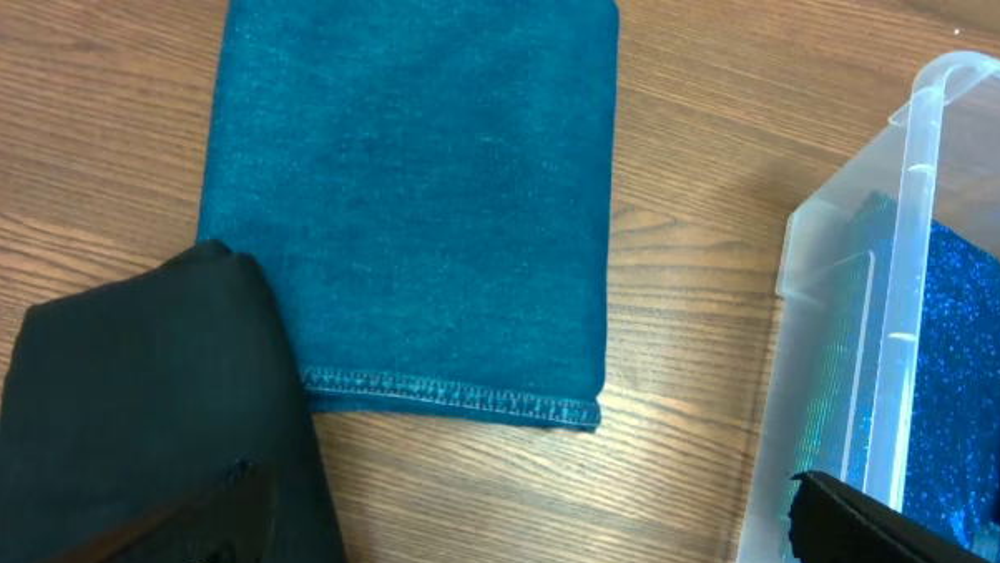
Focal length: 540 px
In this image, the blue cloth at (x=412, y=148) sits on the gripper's left.
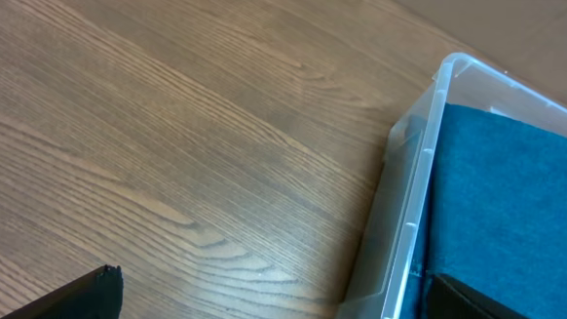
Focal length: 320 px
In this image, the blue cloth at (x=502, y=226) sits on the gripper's right.
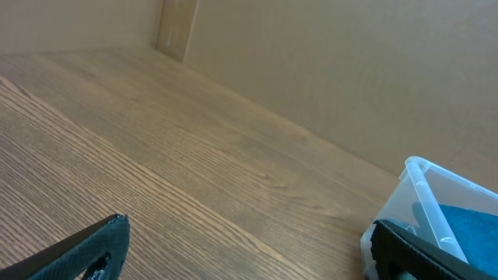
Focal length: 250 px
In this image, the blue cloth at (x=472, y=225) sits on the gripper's right.
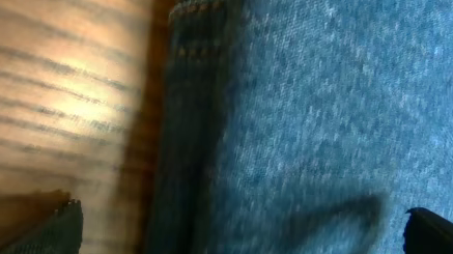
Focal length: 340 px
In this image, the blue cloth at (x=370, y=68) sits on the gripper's right.
